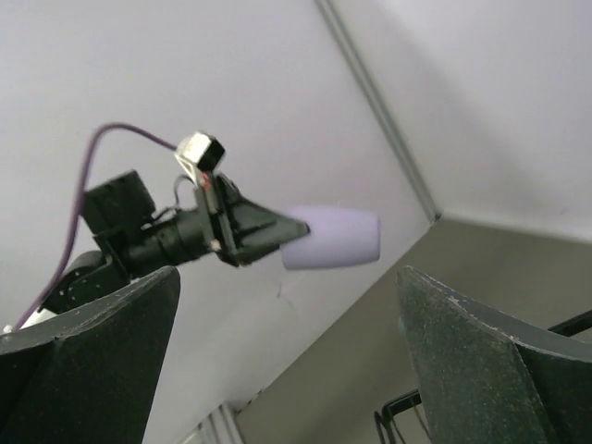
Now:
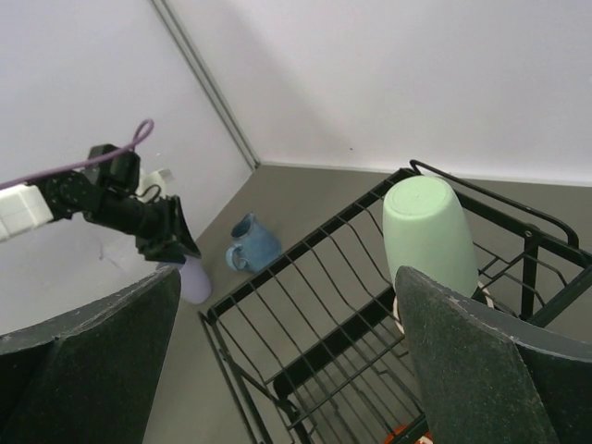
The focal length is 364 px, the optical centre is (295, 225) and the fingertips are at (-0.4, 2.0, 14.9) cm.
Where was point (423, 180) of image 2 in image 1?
out of view
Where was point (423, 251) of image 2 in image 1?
out of view
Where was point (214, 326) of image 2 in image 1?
[387, 426]
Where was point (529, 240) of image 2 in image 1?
out of view
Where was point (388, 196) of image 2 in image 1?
out of view
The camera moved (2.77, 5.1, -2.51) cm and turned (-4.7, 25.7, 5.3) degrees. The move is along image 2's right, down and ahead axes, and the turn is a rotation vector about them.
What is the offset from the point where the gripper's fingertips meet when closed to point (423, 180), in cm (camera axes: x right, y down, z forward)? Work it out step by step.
In image 1: out of view, so can't triangulate
Depth: about 28.9 cm
Right of the camera = (x - centre x) * depth / focal length = (423 - 295) * 28.9 / 364 = 10.2 cm
Down from the camera = (y - centre y) * depth / focal length = (180 - 225) * 28.9 / 364 = -3.6 cm
Offset = (right, down, depth) - fingertips = (10.2, -3.6, 28.9) - (-0.4, 2.0, 14.9) = (10.6, -5.6, 14.0) cm
Would closing now pinch that exact spot? no
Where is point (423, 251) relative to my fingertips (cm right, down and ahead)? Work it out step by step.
In image 1: out of view, so can't triangulate
Depth: about 27.8 cm
Right of the camera = (x - centre x) * depth / focal length = (423 - 295) * 27.8 / 364 = 9.8 cm
Down from the camera = (y - centre y) * depth / focal length = (251 - 225) * 27.8 / 364 = 2.0 cm
Offset = (right, down, depth) - fingertips = (9.8, 2.0, 27.8) - (-0.4, 2.0, 14.9) = (10.2, 0.0, 12.9) cm
Would closing now pinch that exact spot? no
